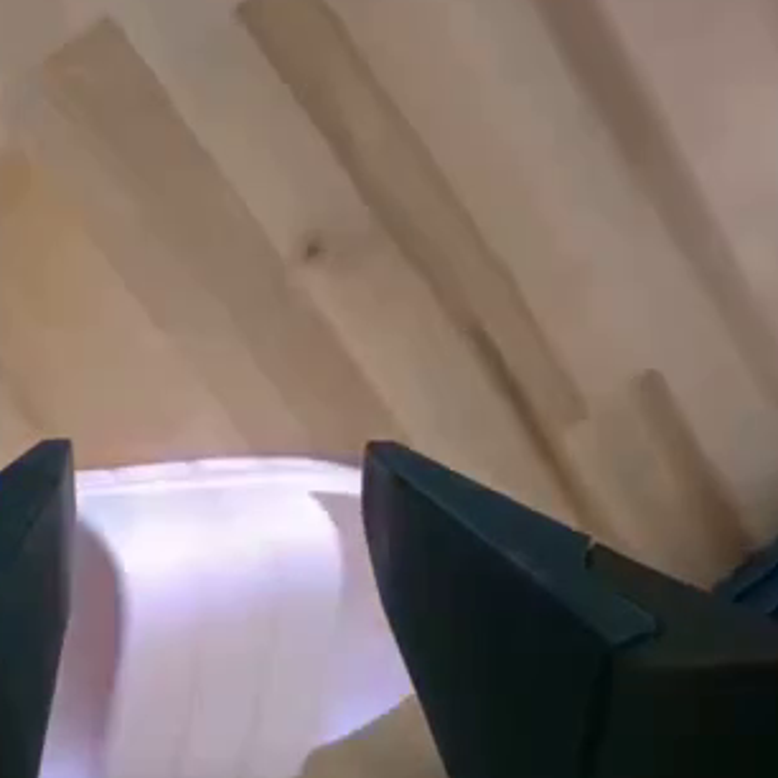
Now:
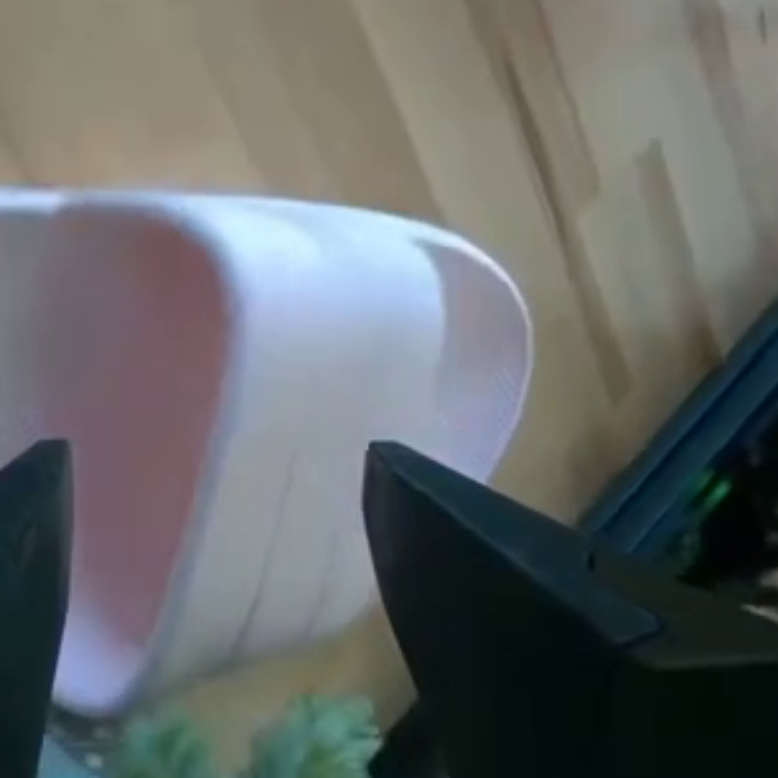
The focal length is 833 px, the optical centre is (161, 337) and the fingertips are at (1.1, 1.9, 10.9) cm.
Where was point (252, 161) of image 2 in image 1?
[232, 423]
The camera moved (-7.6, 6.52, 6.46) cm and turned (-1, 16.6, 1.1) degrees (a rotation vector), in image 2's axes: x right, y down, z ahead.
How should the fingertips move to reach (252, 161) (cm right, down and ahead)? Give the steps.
Match in image 1: (232, 423)
Lens distortion: small
Corrected for the turn = (232, 423) rotated by (1, -16.6, -1.1) degrees = (-10, 411)
Parallax in x = -10 - 252 = -262 px
Pixels from centre = -10 - 161 = -171 px
Depth = (focal length * move right - pixels from centre * move ahead) / parallax = (833 * (-7.6) - (-171) * 6.46) / (-262) = (-6330.8 - (-1104.66)) / (-262) = -5226.14 / (-262) = 19.9 cm
Right of the camera = (x - centre x) * depth / focal length = (252 - 161) * 19.9 / 833 = 2.2 cm
Down from the camera = (y - centre y) * depth / focal length = (161 - 337) * 19.9 / 833 = -4.2 cm
Offset = (right, down, depth) - fingertips = (2.2, -4.2, 19.9) - (1.1, 1.9, 10.9) = (1.1, -6.1, 9.0) cm
Between the fingers? no
